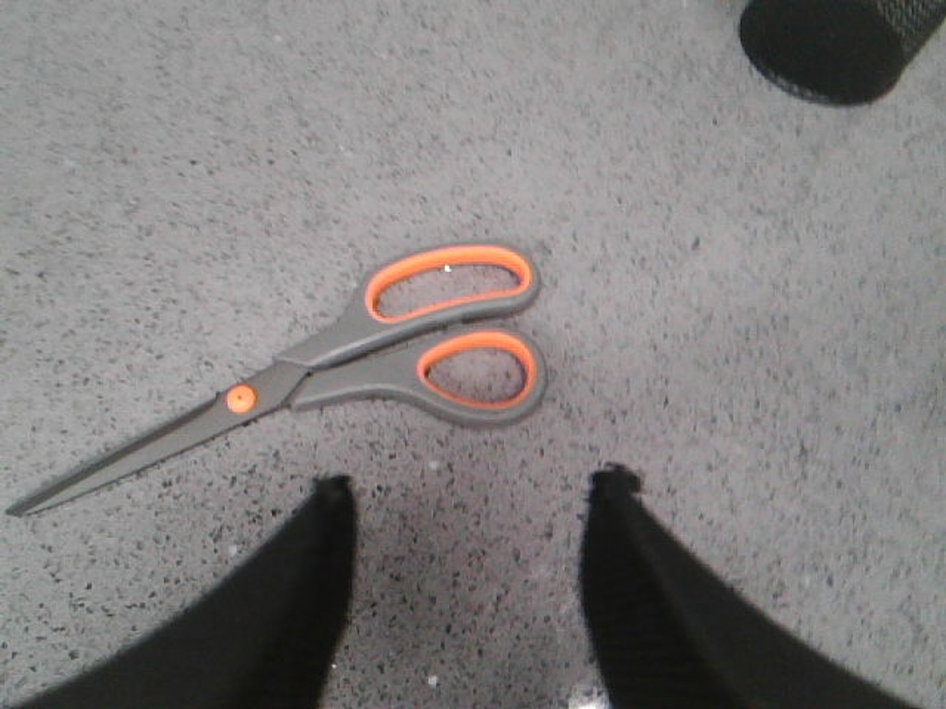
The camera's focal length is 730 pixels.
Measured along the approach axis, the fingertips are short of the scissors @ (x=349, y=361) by 15 cm.
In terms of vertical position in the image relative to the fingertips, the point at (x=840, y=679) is further down.
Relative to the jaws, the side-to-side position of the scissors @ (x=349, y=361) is 4 cm left.
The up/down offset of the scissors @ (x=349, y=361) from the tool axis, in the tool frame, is 4 cm down.
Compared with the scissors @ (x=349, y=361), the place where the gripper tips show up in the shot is lower.
